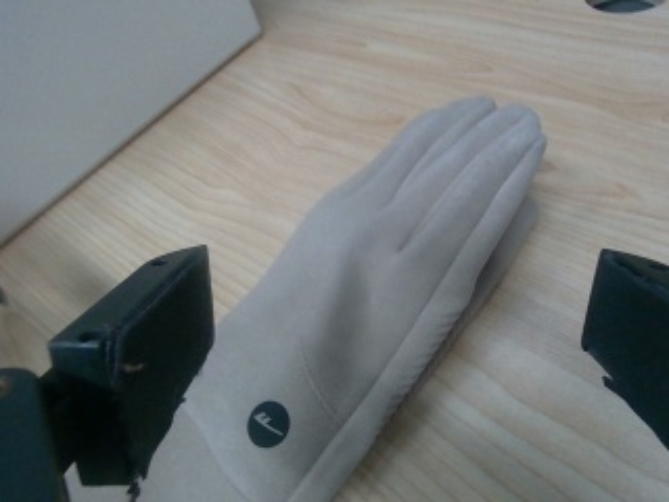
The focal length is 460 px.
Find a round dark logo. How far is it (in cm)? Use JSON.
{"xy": [268, 419], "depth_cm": 16.2}
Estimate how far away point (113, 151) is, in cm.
31.7
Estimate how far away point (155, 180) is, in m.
0.292
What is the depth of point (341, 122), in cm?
28.5
